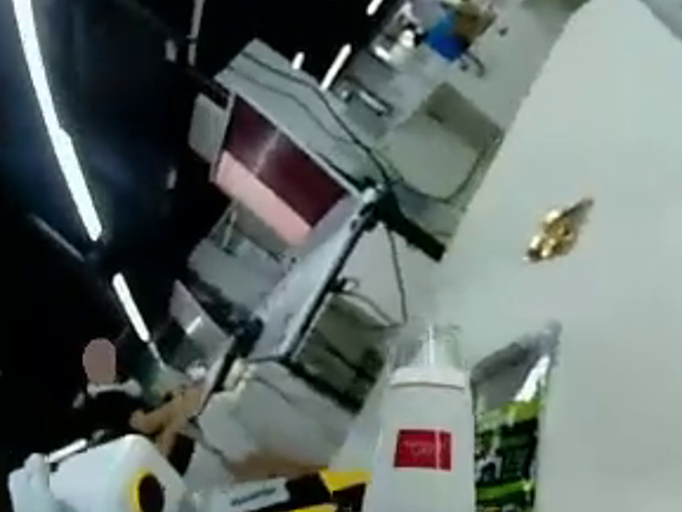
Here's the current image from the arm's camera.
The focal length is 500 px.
Operator: closest to cam between the dark red monitor screen seen at (277, 159) and the surface at (267, 449)?
Robot: the dark red monitor screen seen at (277, 159)
Operator: Work out how far the bottle seen at (414, 501) is from the dark red monitor screen seen at (277, 159).
Robot: around 27.3 inches
Operator: Less than 1.7 inches between the lens and the bottle seen at (414, 501)? (Y/N)
Robot: N
Operator: Say which is more distant from the camera: the surface at (284, 135) or the surface at (213, 451).
Robot: the surface at (213, 451)
Operator: How far into the scene is the surface at (322, 211), counting from the camera?
Robot: around 31.2 inches
